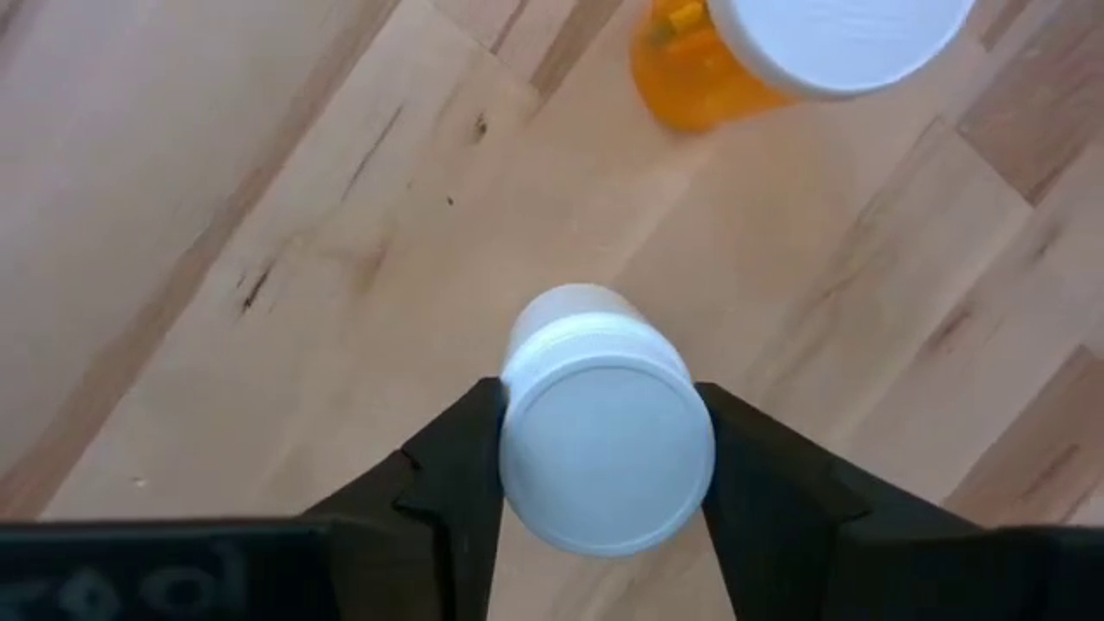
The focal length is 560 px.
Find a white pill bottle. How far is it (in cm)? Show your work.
Pixel: (602, 439)
Opposite edges: (505, 417), (712, 423)
Size in the image = √((712 − 505)² + (423 − 417)²) = 207 px
True size ≈ 3.3 cm
Depth = focal length × true size ÷ size in the image = 560 × 3.3 ÷ 207 = 8.9 cm
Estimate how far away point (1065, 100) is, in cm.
16.2
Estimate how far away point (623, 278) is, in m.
0.156
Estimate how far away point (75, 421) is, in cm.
14.6
